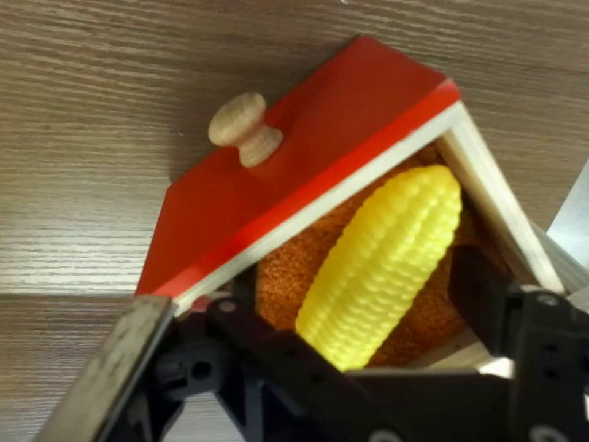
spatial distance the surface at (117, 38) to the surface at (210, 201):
81 mm
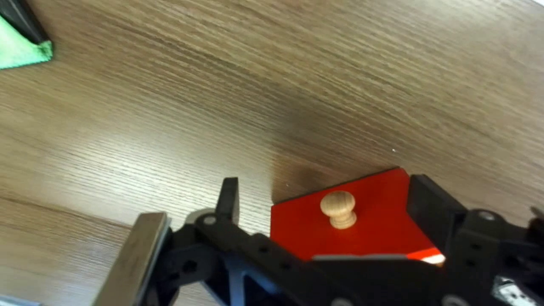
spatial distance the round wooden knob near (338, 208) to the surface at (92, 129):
198 mm
